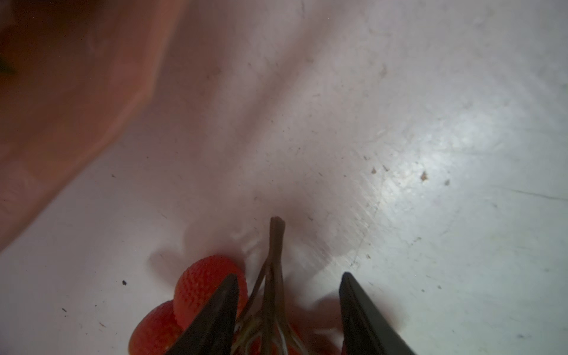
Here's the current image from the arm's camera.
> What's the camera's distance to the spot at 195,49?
8.5 centimetres
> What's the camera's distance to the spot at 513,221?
8.4 centimetres
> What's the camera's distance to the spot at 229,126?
9.4 centimetres
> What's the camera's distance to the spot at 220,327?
7.2 centimetres
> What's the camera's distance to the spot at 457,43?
6.7 centimetres
